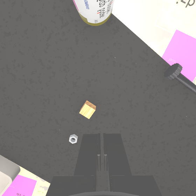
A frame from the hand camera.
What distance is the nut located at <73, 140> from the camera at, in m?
0.266 m
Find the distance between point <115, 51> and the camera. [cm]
21.8 cm
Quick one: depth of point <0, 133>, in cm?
27.0 cm
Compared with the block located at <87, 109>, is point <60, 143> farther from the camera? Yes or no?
Yes
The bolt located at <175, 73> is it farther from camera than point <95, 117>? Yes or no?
No
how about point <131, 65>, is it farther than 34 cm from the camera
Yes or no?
No
